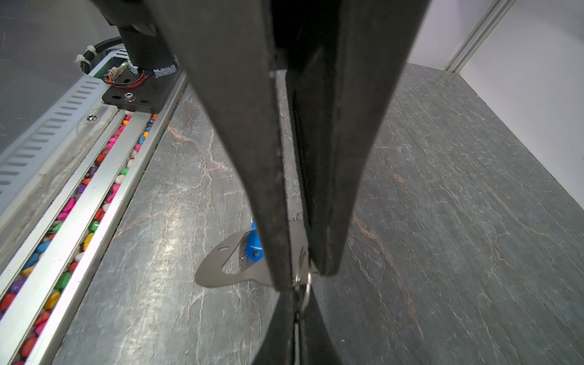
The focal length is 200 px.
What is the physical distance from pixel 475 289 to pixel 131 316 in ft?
1.138

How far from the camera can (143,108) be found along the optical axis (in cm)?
28.5

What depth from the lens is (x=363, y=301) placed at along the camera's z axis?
0.204 metres

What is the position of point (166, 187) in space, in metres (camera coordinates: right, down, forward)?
(-0.146, 0.013, 0.231)

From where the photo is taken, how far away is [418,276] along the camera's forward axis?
9.09 inches

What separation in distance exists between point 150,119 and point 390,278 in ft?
1.184

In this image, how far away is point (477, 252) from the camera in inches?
10.46

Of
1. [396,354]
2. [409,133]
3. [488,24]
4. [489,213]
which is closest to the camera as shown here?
[396,354]

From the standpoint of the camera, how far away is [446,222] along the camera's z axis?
28.3cm

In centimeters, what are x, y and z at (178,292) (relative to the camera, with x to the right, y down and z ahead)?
(-10.2, 9.6, 17.8)

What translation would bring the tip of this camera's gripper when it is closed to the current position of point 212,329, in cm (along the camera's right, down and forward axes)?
(-6.7, 6.9, 7.5)

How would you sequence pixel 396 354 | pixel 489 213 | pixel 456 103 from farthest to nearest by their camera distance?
pixel 456 103, pixel 489 213, pixel 396 354

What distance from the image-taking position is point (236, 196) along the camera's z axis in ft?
0.794

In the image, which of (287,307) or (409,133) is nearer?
(287,307)

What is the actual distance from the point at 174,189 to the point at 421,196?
33.0cm

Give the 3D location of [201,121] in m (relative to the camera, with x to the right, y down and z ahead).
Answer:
(-0.137, -0.074, 0.299)

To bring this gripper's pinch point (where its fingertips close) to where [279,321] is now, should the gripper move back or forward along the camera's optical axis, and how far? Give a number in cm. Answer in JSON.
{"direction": "back", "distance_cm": 2.4}

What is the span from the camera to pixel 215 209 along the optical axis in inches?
8.97

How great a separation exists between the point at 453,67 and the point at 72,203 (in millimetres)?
927

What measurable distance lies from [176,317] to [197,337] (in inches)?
0.92

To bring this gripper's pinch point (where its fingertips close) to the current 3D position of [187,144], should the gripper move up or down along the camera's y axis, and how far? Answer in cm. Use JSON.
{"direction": "up", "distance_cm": 9.0}

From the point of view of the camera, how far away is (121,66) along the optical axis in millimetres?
317

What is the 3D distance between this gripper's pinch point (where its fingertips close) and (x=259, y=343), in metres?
0.114

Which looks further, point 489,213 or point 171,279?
point 489,213

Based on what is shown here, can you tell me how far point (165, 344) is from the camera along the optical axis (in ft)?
0.519

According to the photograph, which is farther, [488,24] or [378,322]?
[488,24]

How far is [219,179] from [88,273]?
136 millimetres
